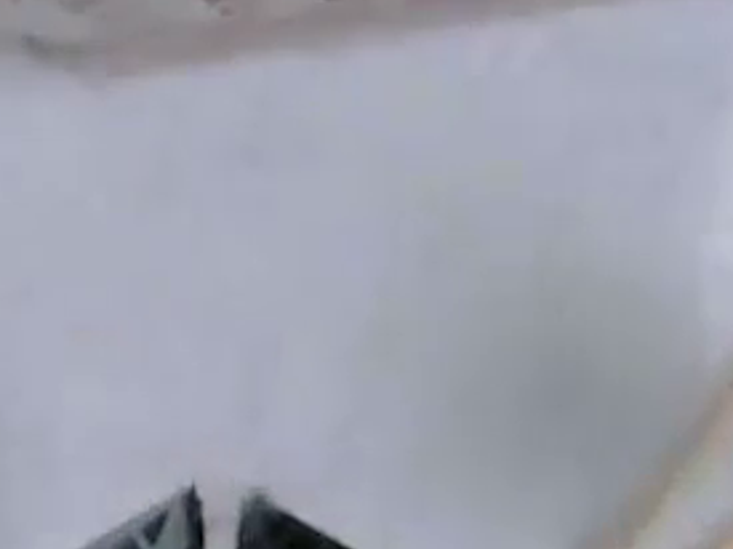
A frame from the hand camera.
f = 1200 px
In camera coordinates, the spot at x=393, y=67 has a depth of 8.7 inches.
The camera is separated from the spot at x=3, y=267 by 8.8 inches.
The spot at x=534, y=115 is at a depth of 8.6 inches.
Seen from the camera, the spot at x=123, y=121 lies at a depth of 8.8 inches.
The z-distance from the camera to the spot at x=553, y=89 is 8.6 inches.
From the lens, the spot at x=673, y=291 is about 8.7 inches away.
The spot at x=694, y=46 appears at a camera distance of 8.6 inches.
